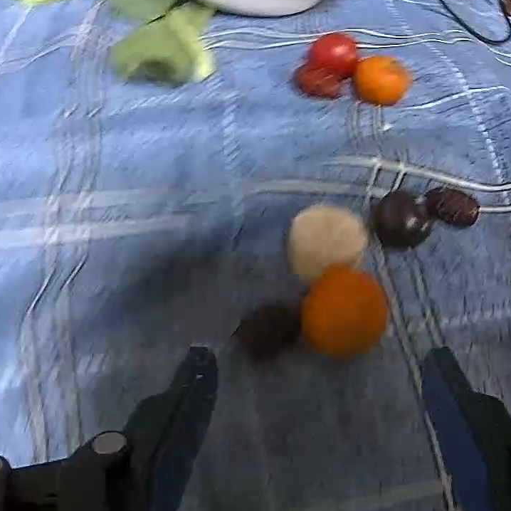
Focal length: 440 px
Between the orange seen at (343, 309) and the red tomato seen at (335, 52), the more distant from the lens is the red tomato.
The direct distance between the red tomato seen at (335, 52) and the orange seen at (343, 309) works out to 6 in.
